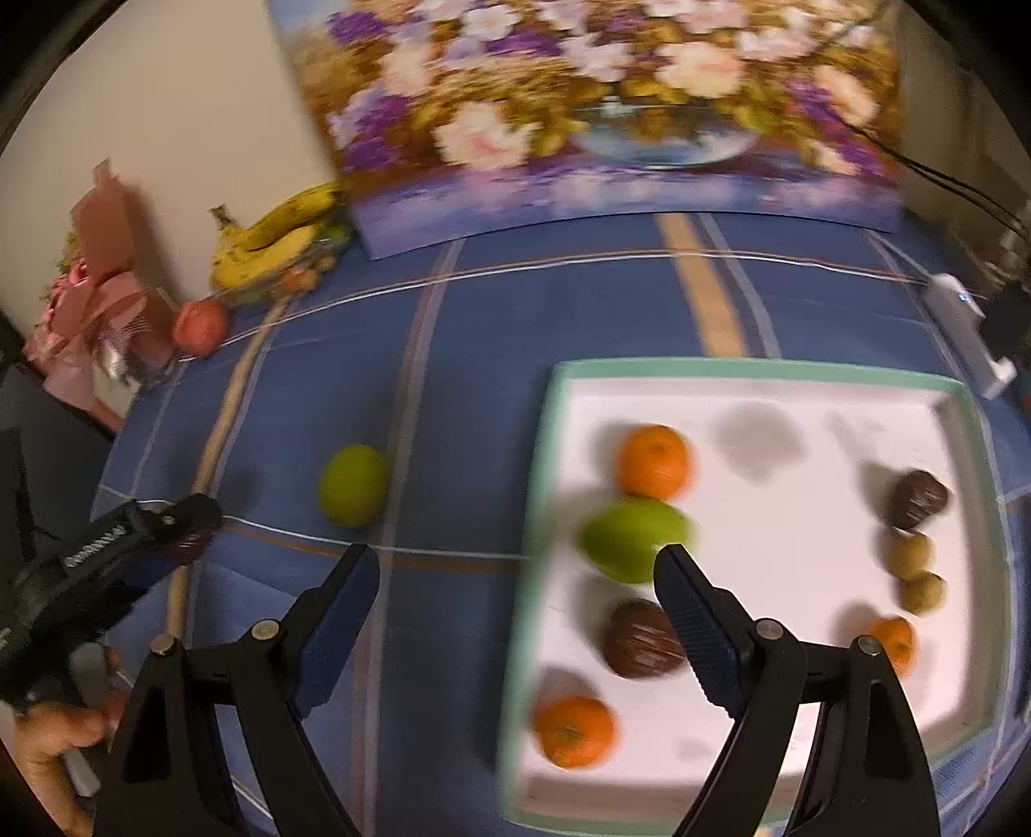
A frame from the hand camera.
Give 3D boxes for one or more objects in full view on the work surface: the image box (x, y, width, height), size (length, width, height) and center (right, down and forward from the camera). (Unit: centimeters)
- green lime: [318, 446, 69, 81]; [4.6, 2.9, 3.0]; [-9.3, 3.9, 21.5] cm

